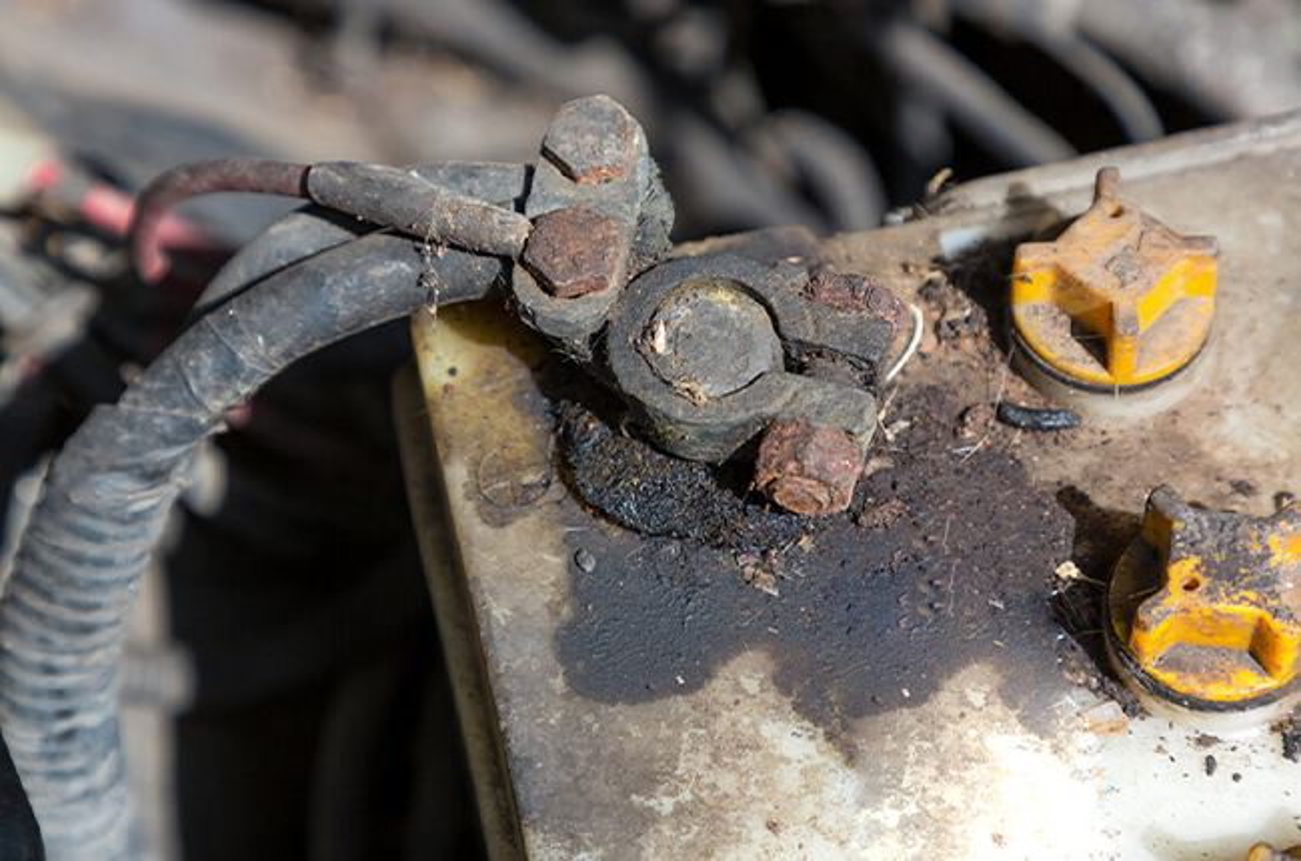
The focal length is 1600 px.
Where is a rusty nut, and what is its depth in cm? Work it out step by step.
Location: (807, 467)
Opposite edges: (759, 453), (857, 481)
Apparent span = sqrt((857 - 759)**2 + (481 - 453)**2) = 102 px
True span ~ 1.3 cm
Distance = focal length * true span / apparent span = 1600 * 1.3 / 102 = 20.4 cm
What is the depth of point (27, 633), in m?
0.229
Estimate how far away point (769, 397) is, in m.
0.206
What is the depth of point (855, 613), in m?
0.213
